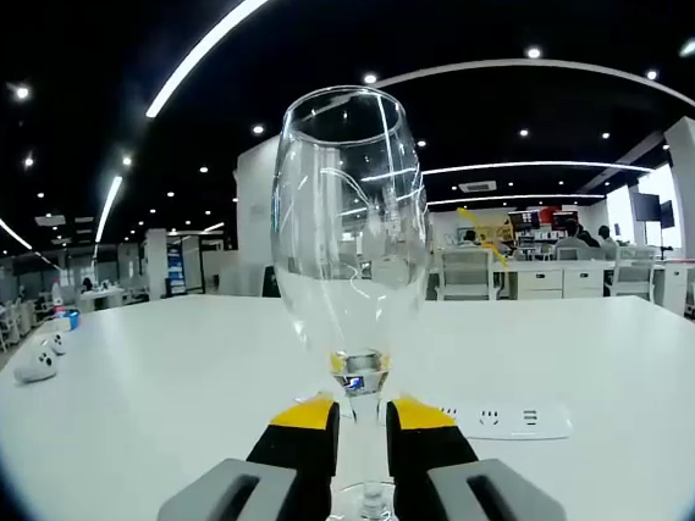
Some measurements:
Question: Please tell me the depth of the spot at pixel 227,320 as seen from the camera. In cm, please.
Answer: 70.6 cm

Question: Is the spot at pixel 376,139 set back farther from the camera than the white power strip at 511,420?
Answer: No

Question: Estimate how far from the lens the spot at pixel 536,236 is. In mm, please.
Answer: 3322 mm

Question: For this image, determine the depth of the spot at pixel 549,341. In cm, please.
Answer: 31.6 cm

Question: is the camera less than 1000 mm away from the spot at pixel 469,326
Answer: Yes

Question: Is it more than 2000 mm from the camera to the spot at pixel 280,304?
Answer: No

